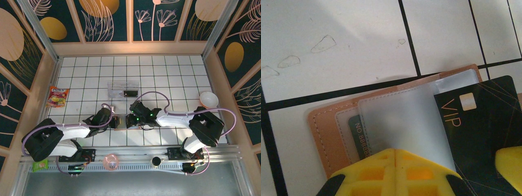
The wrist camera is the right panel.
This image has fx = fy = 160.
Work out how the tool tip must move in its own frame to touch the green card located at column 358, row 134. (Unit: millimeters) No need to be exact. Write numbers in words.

left: twenty millimetres, up: thirteen millimetres, forward: five millimetres

